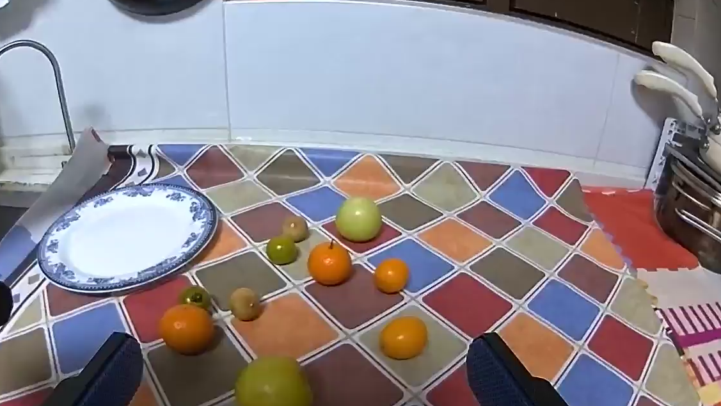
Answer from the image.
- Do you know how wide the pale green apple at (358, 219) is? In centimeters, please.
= 5
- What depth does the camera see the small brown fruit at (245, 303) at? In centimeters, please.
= 32
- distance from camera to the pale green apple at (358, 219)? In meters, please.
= 0.41
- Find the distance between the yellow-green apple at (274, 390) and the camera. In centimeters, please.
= 23
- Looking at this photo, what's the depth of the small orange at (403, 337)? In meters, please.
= 0.28
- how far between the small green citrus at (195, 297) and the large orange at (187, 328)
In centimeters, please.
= 4
